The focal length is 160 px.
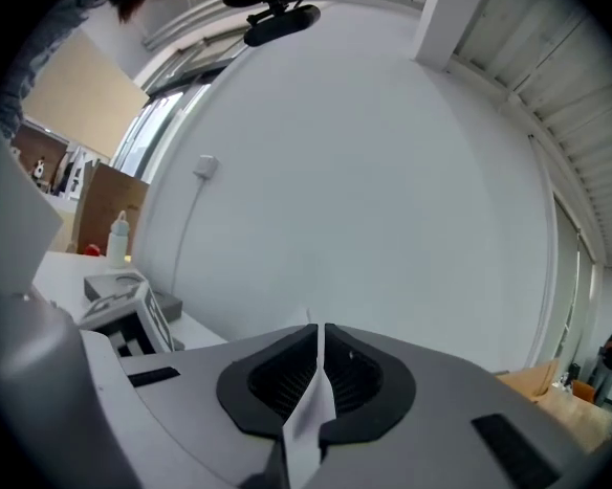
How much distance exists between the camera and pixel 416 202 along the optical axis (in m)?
0.451

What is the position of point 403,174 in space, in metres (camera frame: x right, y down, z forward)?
(0.335, -0.247, 0.465)

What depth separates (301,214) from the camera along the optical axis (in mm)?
501

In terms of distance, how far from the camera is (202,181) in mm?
580

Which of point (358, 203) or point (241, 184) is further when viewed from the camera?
point (241, 184)

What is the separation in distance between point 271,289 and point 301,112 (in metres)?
0.687

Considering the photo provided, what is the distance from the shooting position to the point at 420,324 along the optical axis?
409 millimetres

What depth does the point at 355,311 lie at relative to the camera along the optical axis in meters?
0.445

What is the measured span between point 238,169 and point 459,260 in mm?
875

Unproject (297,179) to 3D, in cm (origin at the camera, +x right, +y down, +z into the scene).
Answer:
(-3.2, -21.9, 51.5)

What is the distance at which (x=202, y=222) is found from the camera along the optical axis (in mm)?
558

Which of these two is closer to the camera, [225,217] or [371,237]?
[371,237]

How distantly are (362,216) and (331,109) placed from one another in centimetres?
46.9

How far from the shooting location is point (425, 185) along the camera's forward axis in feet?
1.479

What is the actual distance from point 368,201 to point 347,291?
0.292 m

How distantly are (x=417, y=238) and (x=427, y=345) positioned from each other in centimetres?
37.5

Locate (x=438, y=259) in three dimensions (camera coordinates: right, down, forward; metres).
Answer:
(0.438, 0.047, 0.422)

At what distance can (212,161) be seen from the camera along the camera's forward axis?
1.847 ft

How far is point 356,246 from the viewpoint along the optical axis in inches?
18.33

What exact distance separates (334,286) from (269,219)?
0.979 feet

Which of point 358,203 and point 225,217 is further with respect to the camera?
point 225,217
